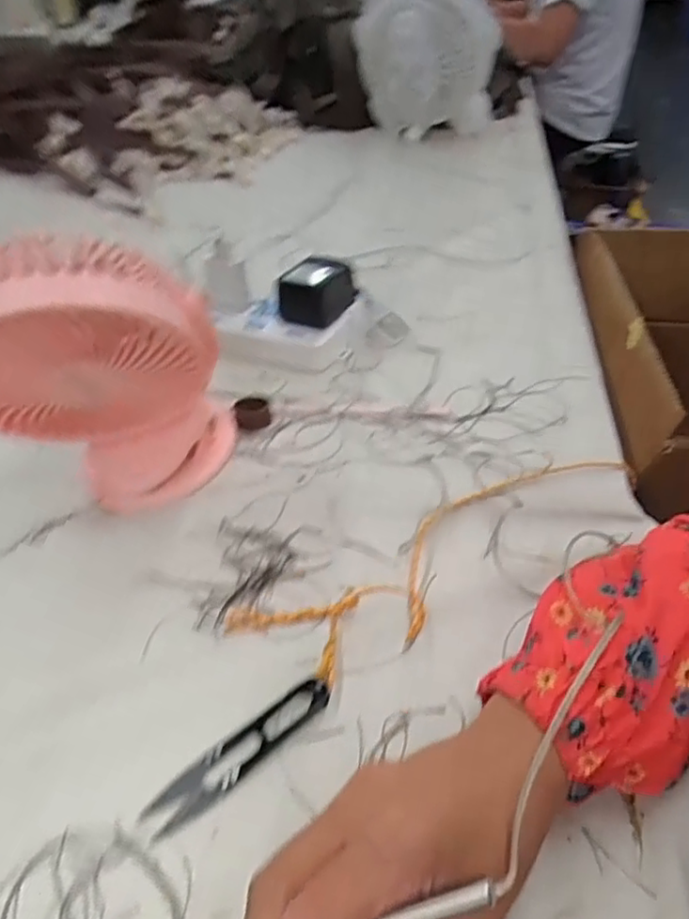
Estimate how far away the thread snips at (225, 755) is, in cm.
32.5
